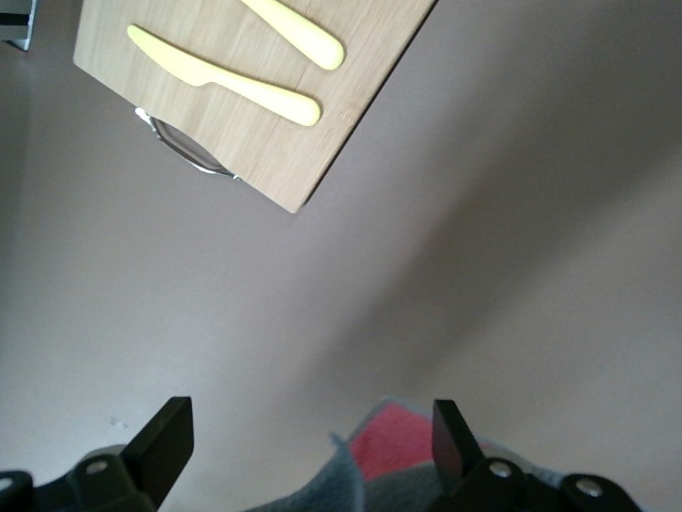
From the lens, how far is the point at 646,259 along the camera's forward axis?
343mm

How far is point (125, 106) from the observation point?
0.383 metres

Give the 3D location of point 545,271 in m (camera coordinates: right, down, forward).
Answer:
(0.181, 0.012, 0.368)

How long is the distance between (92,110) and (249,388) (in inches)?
13.93

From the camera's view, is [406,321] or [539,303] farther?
[406,321]

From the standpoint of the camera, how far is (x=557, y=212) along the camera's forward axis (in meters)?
0.342

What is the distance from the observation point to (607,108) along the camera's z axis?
30.0 cm

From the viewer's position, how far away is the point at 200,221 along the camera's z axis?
0.422 metres

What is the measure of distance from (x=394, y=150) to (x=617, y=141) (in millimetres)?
168

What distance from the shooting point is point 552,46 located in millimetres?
290

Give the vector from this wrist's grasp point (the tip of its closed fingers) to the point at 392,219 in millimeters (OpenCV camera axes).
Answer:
(55, -95, 212)

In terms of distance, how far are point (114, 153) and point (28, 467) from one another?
2.275ft

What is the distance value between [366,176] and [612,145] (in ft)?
0.631

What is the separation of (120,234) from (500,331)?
41.5cm

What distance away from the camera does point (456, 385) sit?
1.459ft

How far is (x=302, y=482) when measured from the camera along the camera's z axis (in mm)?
588

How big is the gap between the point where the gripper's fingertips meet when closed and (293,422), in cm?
40.1

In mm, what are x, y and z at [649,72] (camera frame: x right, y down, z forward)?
(213, -129, 285)

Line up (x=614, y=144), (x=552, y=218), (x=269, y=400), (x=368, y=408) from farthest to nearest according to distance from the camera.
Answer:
(x=269, y=400) > (x=368, y=408) > (x=552, y=218) > (x=614, y=144)

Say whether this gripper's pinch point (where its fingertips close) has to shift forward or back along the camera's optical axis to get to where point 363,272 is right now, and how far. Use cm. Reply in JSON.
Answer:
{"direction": "forward", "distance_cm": 24.3}

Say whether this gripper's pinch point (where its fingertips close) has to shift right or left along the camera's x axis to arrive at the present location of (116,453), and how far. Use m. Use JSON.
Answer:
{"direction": "left", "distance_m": 0.053}

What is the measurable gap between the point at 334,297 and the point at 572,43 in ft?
0.961

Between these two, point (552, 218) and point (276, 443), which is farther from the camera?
point (276, 443)

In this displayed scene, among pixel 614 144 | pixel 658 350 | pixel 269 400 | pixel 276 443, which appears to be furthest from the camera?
pixel 276 443

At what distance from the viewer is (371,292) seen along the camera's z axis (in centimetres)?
41.6

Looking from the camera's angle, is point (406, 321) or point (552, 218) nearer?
point (552, 218)

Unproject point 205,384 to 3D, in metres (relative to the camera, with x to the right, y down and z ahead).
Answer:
(-0.180, 0.164, 0.533)
